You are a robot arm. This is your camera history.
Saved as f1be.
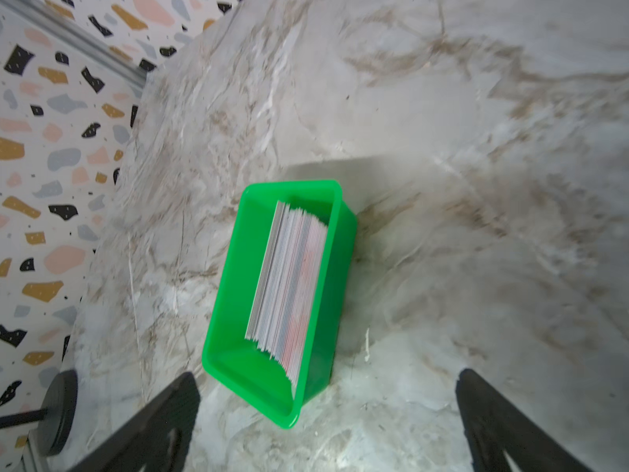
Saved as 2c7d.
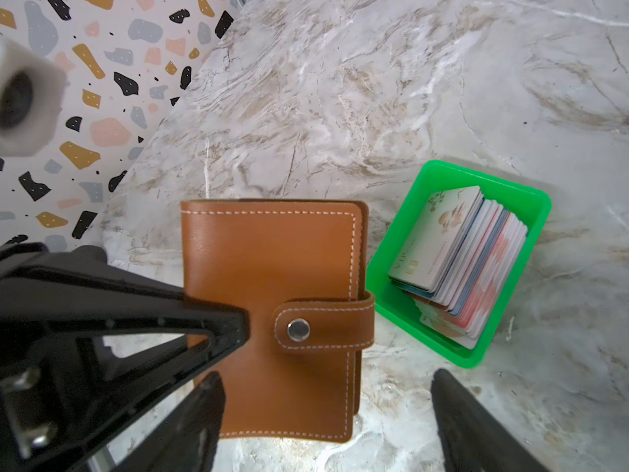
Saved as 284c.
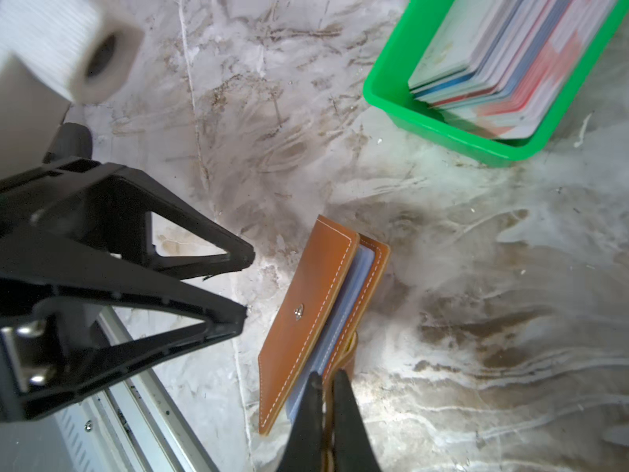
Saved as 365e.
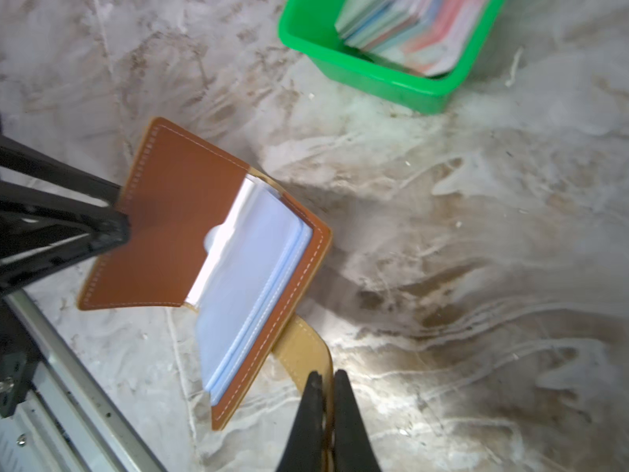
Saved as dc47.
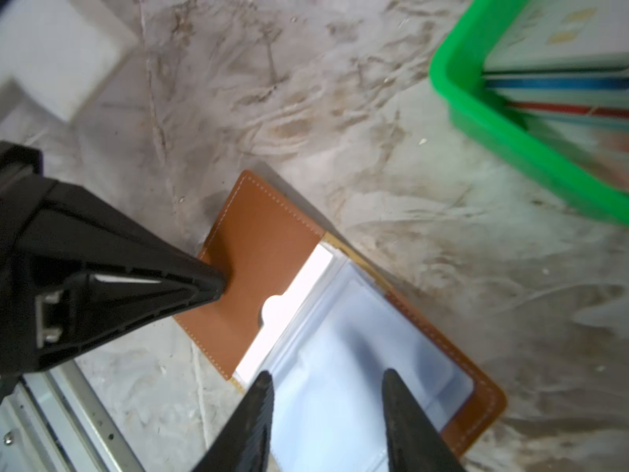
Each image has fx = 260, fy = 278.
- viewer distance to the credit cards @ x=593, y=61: 8 cm.
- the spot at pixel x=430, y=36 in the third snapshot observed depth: 16 cm.
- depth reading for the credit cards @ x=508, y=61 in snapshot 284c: 12 cm.
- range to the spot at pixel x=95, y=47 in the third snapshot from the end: 10 cm.
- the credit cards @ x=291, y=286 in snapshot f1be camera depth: 16 cm.
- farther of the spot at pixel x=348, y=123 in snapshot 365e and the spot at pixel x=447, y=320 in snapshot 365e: The spot at pixel x=348, y=123 in snapshot 365e.
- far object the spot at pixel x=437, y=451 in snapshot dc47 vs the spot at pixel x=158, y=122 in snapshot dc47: The spot at pixel x=158, y=122 in snapshot dc47.
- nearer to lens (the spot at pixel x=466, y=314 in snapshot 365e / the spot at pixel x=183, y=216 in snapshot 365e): The spot at pixel x=466, y=314 in snapshot 365e.
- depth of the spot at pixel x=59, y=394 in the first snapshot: 45 cm.
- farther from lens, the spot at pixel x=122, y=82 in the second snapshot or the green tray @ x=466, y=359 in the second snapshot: The spot at pixel x=122, y=82 in the second snapshot.
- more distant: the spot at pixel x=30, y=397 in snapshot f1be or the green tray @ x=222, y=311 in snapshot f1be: The spot at pixel x=30, y=397 in snapshot f1be.
